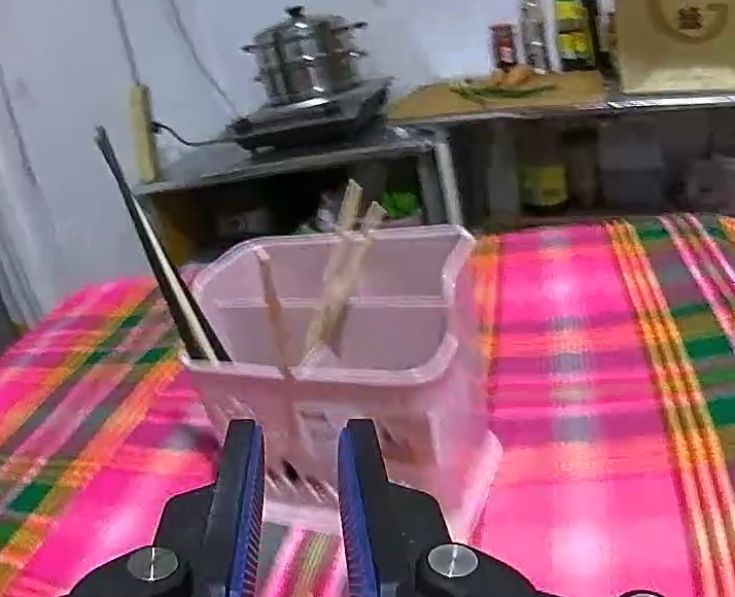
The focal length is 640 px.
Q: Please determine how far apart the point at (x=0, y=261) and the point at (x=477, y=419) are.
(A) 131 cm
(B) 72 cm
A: (A)
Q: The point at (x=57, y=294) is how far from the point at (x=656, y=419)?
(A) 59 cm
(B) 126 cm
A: (B)
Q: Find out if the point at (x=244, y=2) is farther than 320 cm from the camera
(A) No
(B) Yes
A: (A)
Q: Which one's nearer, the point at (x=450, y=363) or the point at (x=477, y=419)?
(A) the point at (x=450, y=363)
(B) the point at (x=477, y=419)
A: (A)
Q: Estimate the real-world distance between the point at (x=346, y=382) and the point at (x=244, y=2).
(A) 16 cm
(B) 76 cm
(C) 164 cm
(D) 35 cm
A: (C)
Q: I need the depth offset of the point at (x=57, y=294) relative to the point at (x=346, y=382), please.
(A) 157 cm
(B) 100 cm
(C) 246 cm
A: (B)
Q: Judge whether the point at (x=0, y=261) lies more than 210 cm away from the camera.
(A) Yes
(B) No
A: (B)
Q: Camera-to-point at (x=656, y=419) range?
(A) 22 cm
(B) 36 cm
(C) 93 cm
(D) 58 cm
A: (B)
